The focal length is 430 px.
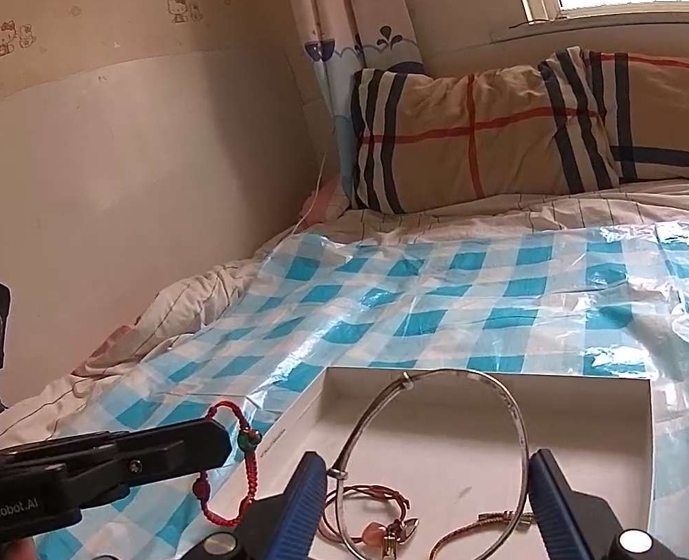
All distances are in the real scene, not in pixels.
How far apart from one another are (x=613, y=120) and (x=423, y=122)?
0.434m

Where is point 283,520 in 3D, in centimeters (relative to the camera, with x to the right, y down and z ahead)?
(-1.5, 5.2, 8.3)

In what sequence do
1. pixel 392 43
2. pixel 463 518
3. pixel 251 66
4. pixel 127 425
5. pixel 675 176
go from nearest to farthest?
pixel 463 518 → pixel 127 425 → pixel 675 176 → pixel 392 43 → pixel 251 66

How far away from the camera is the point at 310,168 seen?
4.592 feet

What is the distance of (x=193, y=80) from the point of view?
3.429 feet

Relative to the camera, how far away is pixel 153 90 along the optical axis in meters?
0.950

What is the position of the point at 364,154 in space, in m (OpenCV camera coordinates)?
(0.043, -0.325, 1.069)

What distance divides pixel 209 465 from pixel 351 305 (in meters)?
0.499

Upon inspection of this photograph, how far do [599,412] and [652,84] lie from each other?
2.721ft

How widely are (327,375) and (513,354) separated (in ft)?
0.597

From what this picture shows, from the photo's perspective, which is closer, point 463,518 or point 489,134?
point 463,518

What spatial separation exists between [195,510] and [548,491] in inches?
13.40

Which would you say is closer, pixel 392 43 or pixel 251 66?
pixel 392 43

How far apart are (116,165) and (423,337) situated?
82.5 cm

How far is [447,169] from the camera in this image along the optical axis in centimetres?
93.8

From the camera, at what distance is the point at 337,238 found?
1.018m

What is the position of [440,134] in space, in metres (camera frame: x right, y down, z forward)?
(0.207, -0.345, 0.937)

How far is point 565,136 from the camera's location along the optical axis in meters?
0.789

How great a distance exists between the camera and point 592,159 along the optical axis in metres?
0.769

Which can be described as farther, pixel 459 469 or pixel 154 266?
pixel 154 266

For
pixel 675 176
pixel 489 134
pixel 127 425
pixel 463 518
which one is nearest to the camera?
pixel 463 518

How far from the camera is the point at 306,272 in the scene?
84.7cm

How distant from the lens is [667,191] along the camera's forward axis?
2.057ft
